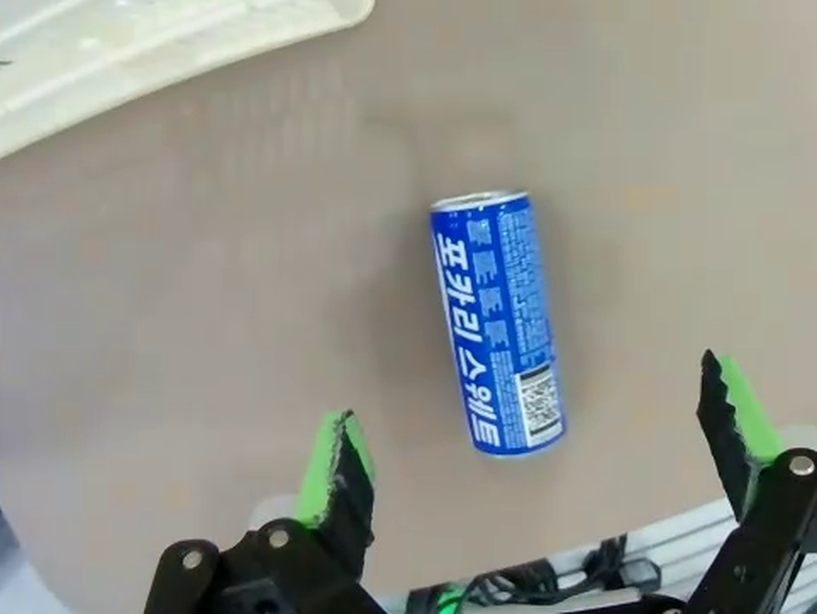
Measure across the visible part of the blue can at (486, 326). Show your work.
True size ≈ 5.0 cm
Edges: (449, 333), (549, 316)
Size in pixels = √((549 - 449)² + (333 - 316)²) = 101 px
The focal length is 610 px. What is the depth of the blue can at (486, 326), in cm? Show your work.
Depth = focal length · true size / size in pixels = 610 · 5.0 / 101 = 30.2 cm
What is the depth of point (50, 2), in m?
0.14
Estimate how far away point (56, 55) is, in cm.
17.8
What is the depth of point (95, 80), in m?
0.23
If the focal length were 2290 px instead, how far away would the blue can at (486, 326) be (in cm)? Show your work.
Depth = focal length · true size / size in pixels = 2290 · 5.0 / 101 = 113.4 cm
